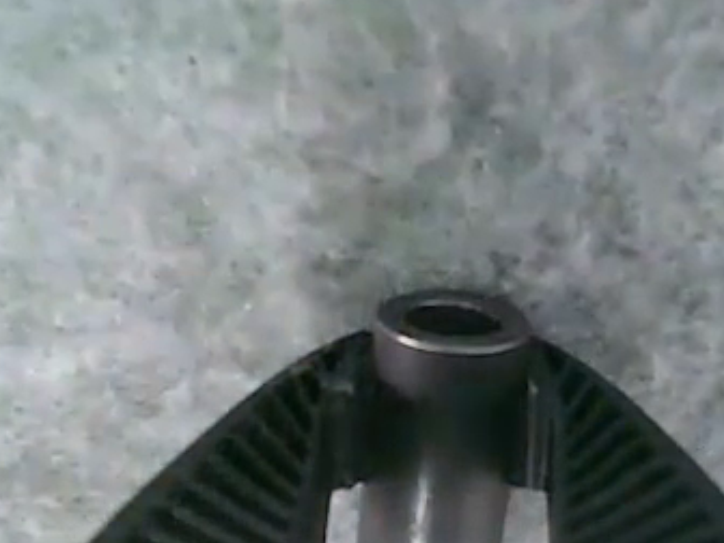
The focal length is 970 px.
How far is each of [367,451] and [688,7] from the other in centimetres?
6.3

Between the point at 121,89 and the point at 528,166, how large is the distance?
49mm

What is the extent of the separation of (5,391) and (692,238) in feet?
0.298

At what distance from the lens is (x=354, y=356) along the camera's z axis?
0.389ft

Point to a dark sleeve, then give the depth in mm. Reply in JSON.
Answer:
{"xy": [438, 472], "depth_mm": 112}

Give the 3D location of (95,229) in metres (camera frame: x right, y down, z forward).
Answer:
(-0.032, -0.005, 0.126)

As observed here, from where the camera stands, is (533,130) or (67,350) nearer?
(533,130)

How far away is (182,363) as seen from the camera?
131 millimetres

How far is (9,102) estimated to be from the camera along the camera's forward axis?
0.122 m

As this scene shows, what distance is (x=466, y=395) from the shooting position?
0.108 metres

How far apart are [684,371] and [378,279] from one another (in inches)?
1.59

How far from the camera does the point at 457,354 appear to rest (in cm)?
10.6

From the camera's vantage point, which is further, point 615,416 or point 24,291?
point 24,291

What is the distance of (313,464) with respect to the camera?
0.341 feet

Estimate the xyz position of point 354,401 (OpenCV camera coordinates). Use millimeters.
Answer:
(-1, 15, 112)

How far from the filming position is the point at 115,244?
0.127 meters

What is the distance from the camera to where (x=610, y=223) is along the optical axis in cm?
11.4
